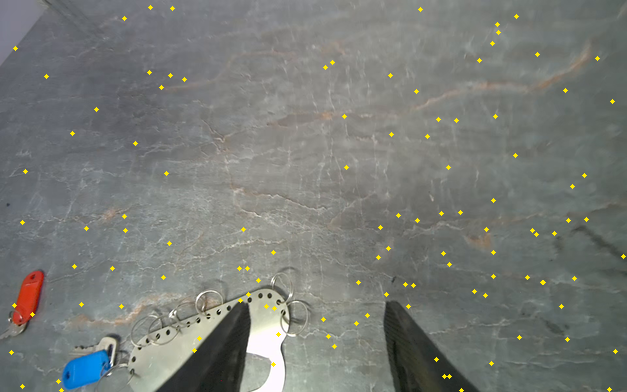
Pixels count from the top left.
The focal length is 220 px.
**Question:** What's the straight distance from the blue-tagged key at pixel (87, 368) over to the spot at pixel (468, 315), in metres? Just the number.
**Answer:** 0.327

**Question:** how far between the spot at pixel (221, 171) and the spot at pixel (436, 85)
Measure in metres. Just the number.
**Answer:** 0.248

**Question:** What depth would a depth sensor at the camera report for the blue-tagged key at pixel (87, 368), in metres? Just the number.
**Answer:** 0.197

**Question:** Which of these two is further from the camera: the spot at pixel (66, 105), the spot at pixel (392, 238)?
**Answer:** spot at pixel (66, 105)

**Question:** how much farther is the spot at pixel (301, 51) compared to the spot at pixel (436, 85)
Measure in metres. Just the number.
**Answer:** 0.051

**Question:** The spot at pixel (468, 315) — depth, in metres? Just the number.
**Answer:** 0.165

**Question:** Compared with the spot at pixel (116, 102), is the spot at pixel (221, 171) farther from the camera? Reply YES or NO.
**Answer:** NO

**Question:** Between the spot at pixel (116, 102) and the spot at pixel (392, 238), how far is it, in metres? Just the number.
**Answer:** 0.405

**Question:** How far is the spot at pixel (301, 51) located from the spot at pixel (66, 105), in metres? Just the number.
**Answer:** 0.367

